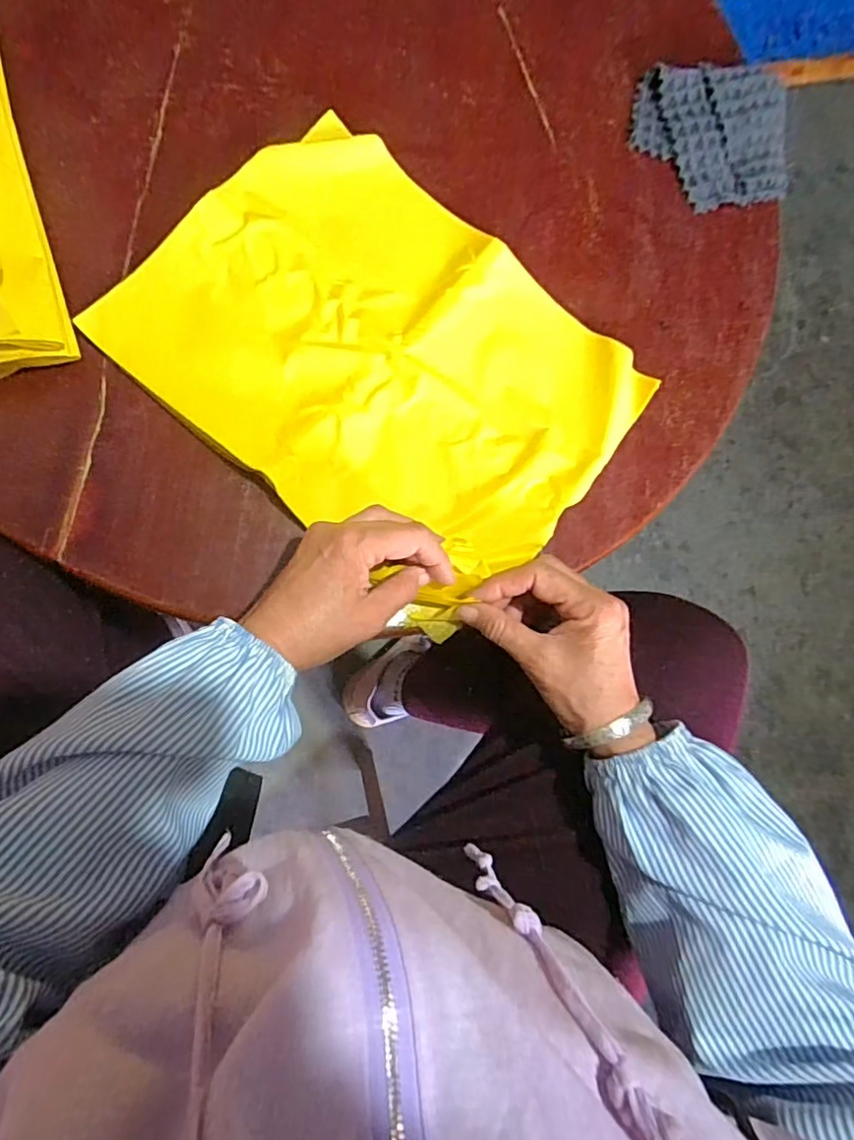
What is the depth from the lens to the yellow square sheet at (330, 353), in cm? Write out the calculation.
Opposite edges: (185, 215), (556, 527)
Real size across the line of sight ≈ 35.3 cm
Apparent size = sqrt((556 - 185)^2 + (527 - 215)^2) = 485 px
Focal length ≈ 570 px
Depth = focal length * real size / apparent size = 570 * 35.3 / 485 = 41.5 cm
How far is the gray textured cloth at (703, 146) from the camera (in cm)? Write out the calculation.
Opposite edges: (629, 136), (786, 136)
Real size across the line of sight ≈ 13.0 cm
Apparent size = 786 - 629 = 157 px
Depth = focal length * real size / apparent size = 570 * 13.0 / 157 = 47.2 cm
